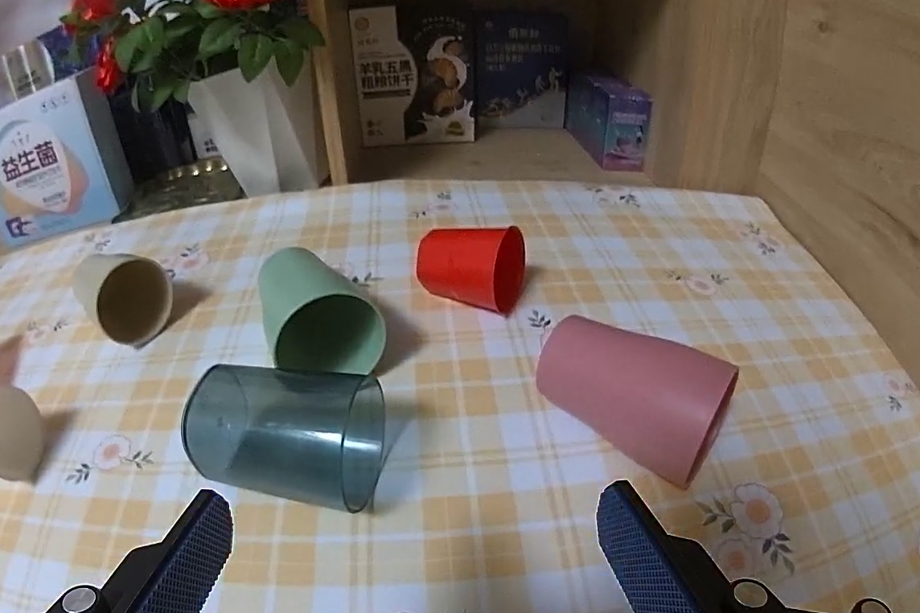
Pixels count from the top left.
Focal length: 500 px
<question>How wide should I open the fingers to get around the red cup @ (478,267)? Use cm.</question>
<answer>About 5.3 cm</answer>
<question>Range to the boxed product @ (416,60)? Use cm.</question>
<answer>About 61.1 cm</answer>
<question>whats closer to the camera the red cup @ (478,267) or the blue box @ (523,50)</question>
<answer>The red cup</answer>
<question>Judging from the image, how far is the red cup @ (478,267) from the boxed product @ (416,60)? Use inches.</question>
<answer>About 18.2 in</answer>
